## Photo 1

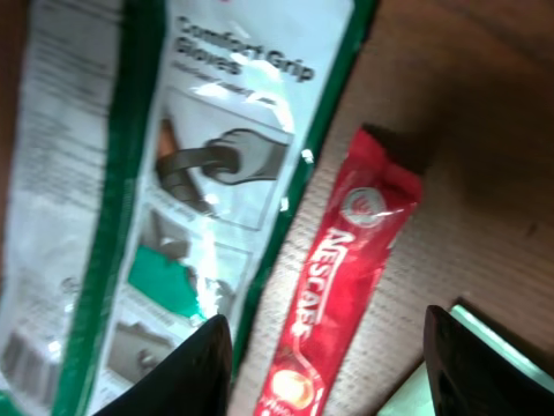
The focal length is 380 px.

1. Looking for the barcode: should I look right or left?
left
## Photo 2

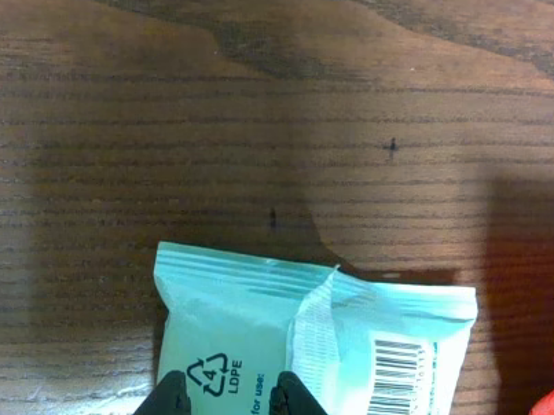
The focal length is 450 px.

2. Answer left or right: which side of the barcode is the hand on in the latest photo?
left
